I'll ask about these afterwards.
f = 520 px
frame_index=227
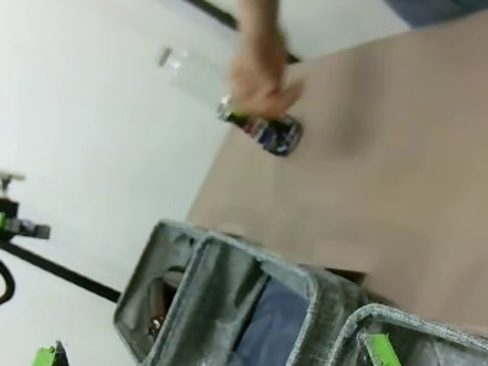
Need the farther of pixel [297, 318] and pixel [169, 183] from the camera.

pixel [169, 183]

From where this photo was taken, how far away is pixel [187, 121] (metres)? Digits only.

1.77

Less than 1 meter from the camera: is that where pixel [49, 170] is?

no

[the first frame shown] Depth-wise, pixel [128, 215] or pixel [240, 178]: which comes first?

pixel [240, 178]

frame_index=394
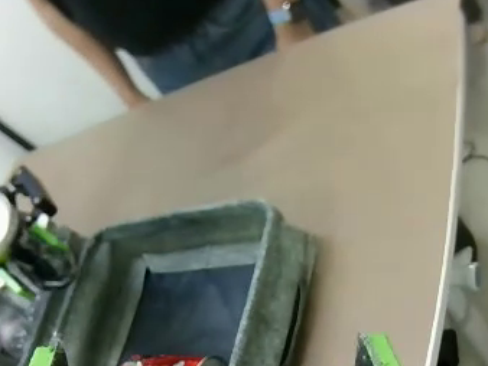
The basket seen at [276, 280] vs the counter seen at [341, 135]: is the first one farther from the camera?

no

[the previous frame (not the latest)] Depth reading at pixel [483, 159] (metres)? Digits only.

0.45

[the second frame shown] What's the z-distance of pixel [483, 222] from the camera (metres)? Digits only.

1.39

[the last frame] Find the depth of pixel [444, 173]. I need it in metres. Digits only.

0.47

